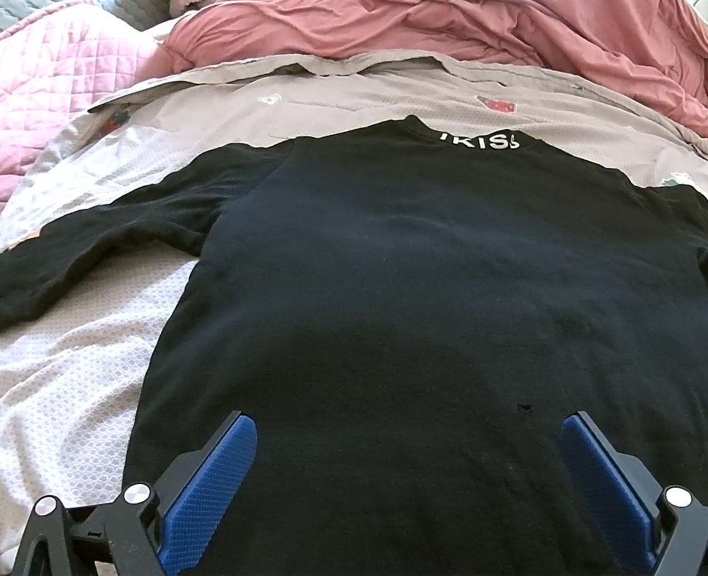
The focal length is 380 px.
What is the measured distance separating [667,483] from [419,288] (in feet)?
0.57

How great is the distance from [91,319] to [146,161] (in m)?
0.24

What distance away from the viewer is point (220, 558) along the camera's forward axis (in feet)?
0.37

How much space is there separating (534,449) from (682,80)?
964 mm

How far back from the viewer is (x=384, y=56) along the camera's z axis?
531 mm

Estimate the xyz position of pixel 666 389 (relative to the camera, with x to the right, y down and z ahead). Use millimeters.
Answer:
(176, 55, 152)

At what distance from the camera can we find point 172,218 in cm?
24.7

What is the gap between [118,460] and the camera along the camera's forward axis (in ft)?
0.46

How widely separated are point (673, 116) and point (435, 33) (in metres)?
0.49

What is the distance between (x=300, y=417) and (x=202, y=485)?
0.08m

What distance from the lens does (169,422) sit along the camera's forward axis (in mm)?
148

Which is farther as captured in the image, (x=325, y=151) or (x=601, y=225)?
(x=325, y=151)

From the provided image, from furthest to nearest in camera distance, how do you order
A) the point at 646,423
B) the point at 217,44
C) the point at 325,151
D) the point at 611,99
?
the point at 217,44 > the point at 611,99 > the point at 325,151 > the point at 646,423

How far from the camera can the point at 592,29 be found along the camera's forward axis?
19.66 inches

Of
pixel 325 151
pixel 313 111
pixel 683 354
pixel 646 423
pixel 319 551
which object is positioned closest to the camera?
pixel 319 551

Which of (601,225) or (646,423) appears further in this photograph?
(601,225)

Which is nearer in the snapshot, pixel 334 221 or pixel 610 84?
pixel 334 221

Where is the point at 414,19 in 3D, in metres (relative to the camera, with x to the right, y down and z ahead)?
(0.088, -0.486, 0.542)

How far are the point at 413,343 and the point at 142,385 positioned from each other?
145mm

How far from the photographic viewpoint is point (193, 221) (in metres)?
0.25

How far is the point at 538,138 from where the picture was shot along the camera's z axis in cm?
39.3

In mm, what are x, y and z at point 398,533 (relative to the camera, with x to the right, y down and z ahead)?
(14, 94, 121)

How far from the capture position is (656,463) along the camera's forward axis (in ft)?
0.41
